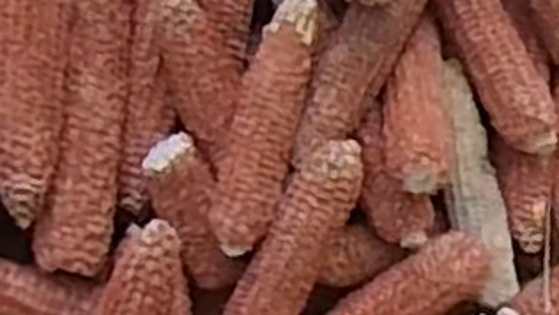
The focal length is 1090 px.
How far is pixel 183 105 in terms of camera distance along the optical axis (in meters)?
0.502

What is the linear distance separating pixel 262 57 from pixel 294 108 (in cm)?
2.8

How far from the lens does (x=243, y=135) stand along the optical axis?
1.601ft

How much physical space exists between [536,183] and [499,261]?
4.4 cm

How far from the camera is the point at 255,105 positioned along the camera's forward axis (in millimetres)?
487

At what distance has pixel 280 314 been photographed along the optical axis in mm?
497

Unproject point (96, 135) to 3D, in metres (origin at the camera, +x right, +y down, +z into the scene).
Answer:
(-0.082, -0.010, 0.500)

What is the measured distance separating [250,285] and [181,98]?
9.1cm

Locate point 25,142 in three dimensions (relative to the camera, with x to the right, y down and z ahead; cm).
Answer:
(-10.8, -0.6, 47.6)

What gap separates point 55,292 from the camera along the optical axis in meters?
0.507

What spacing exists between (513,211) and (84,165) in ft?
0.689

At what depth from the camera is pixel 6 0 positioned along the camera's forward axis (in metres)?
0.488

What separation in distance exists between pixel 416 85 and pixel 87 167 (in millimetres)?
156

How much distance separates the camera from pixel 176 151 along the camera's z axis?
0.499m

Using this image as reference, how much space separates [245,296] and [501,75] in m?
0.163

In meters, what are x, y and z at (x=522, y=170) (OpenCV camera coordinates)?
(0.123, 0.007, 0.540)

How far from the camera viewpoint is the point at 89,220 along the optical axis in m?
0.497

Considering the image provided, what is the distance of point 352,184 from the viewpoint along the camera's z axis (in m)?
0.478
